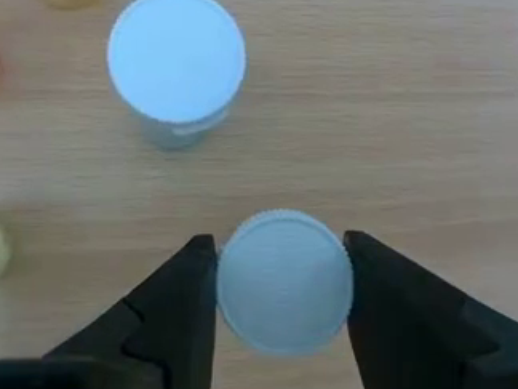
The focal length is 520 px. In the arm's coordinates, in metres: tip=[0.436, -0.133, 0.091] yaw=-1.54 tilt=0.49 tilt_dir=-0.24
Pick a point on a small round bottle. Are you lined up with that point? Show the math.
Small round bottle: at (283, 280)
Where the gripper would land: (276, 259)
Offset right in the image ≈ -0.002 m
Offset up in the image ≈ -0.004 m
Image right, in the arm's axes = (cos(yaw), sin(yaw)) = (cos(-1.54), sin(-1.54)) = (0.031, -1.000)
Image up, in the arm's axes = (-sin(yaw), cos(yaw)) = (1.000, 0.031)
Move = offset right · image right + offset up · image up = -0.002 · (0.031, -1.000) + (-0.004) · (1.000, 0.031) = (-0.004, 0.002) m
Goal = tip + move = (0.436, -0.133) + (-0.004, 0.002) = (0.432, -0.131) m
Distance to move = √((-0.004)² + 0.002²) = 0.004 m
Lined up (within 0.02 m)? 0.004 < 0.02, so yes
